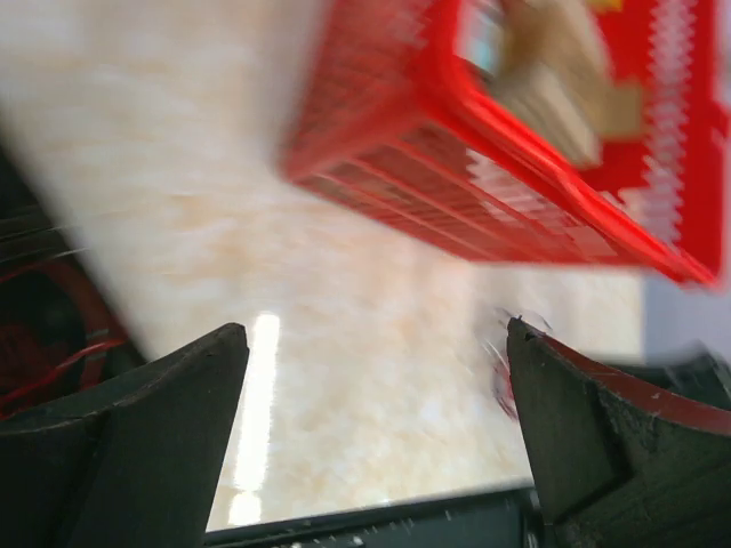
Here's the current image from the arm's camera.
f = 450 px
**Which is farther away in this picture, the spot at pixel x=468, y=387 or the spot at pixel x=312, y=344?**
Probably the spot at pixel x=468, y=387.

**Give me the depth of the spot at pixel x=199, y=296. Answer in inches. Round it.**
The camera is 13 inches from the spot at pixel x=199, y=296.

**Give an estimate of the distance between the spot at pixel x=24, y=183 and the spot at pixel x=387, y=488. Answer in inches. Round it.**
Just about 15 inches.

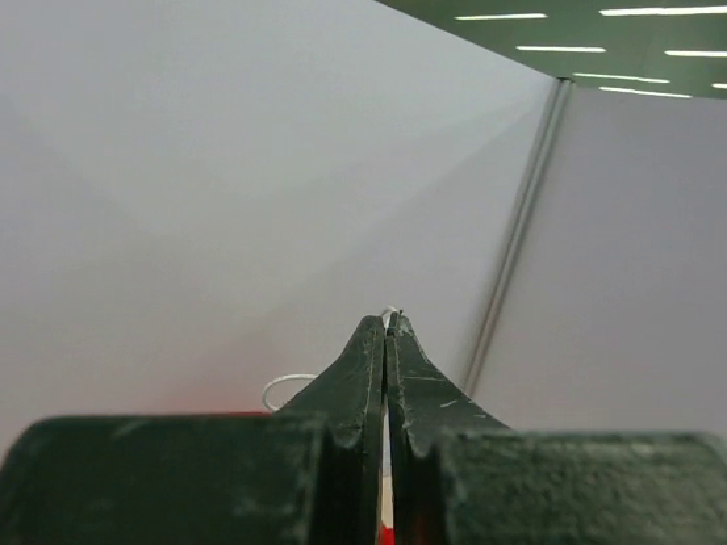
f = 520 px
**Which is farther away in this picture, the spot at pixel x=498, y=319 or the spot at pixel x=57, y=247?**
Probably the spot at pixel x=498, y=319.

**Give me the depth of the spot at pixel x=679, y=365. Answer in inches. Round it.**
The camera is 33 inches from the spot at pixel x=679, y=365.

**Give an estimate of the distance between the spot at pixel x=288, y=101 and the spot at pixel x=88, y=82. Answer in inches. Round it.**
Just about 10 inches.

